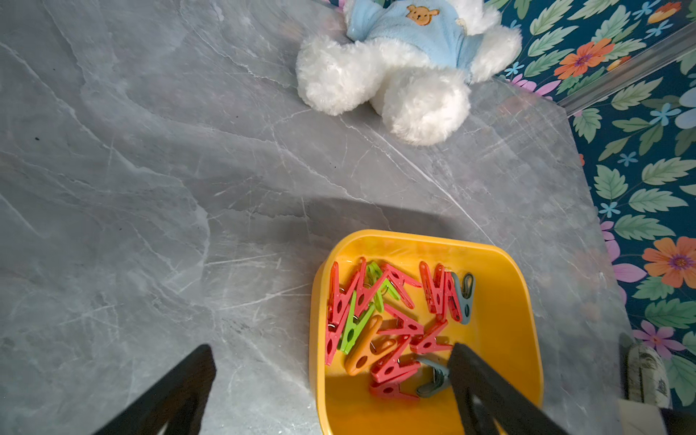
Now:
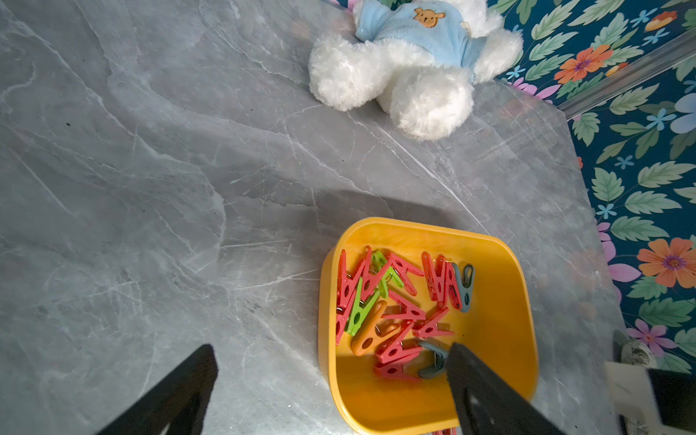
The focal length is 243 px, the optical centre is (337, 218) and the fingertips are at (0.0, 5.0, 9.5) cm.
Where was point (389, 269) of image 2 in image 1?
[385, 281]
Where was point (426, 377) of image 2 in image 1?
[425, 396]
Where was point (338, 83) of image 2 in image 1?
[327, 87]
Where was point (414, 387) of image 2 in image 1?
[411, 406]
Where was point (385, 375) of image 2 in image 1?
[381, 394]
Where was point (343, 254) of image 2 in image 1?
[335, 267]
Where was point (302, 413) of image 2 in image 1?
out of view
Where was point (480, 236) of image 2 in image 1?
[480, 246]
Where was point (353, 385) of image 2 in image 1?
[345, 407]
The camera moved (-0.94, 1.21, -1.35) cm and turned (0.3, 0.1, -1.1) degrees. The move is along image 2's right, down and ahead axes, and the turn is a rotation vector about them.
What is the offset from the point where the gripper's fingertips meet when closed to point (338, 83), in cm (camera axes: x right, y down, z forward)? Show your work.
In image 1: (327, 87)
Lens distortion: small
Corrected for the turn = (327, 87) rotated by (-0.3, -0.1, 1.1) degrees = (329, 88)
Parallax in x = 329 - 338 = -9 px, too small to triangulate
Depth ≈ 26.1 cm
Right of the camera ≈ 0.2 cm
Down from the camera ≈ -13.6 cm
Offset = (right, down, depth) - fingertips = (0.2, -13.6, 26.1) - (0.0, 5.0, 9.5) = (0.2, -18.6, 16.6) cm
Is that point where the fingertips would close? no
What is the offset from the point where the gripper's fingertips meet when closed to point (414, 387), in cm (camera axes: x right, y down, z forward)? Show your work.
In image 1: (411, 406)
Lens distortion: small
Corrected for the turn = (411, 406) rotated by (-0.3, -0.1, 1.1) degrees = (407, 409)
Parallax in y = 409 - 387 = 22 px
Pixels from centre = 409 - 218 = 191 px
Depth = (focal length × move down - pixels from centre × move ahead) / parallax = (243 × 1.21 - 191 × (-1.35)) / 22 = (294.03 - (-257.85)) / 22 = 551.88 / 22 = 25.1 cm
Right of the camera ≈ 8.0 cm
Down from the camera ≈ 16.3 cm
Offset = (right, down, depth) - fingertips = (8.0, 16.3, 25.1) - (0.0, 5.0, 9.5) = (8.0, 11.3, 15.6) cm
Is that point where the fingertips would close? no
